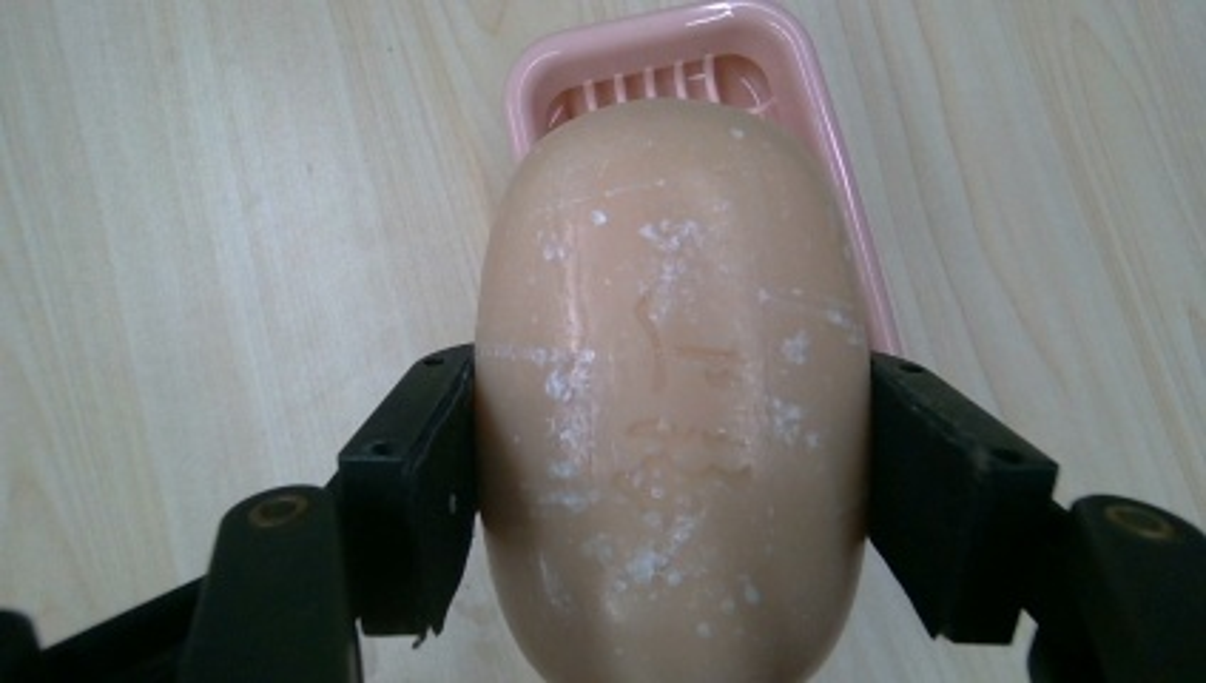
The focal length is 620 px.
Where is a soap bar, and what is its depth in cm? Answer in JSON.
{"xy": [672, 391], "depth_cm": 6.9}
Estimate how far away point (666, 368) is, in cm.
6.9
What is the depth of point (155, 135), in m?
0.19
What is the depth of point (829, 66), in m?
0.20
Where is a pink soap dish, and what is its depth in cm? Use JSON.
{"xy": [721, 52], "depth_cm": 16.6}
